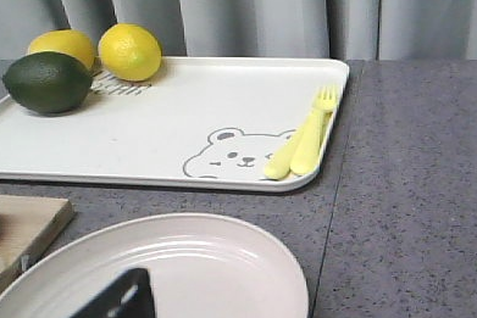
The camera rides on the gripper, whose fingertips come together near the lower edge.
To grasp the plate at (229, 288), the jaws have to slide left.
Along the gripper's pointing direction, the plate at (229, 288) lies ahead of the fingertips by 248 mm.
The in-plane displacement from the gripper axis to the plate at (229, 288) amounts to 65 mm left and 165 mm down.
